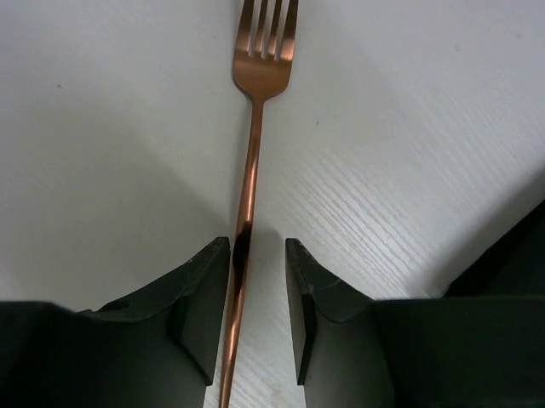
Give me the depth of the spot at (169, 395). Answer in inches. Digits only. 2.8
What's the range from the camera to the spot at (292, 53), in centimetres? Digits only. 15.3
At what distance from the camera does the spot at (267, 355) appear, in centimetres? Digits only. 16.4
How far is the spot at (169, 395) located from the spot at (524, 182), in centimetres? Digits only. 19.4
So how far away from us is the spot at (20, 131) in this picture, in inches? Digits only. 5.6
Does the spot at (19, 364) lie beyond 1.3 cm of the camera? Yes.
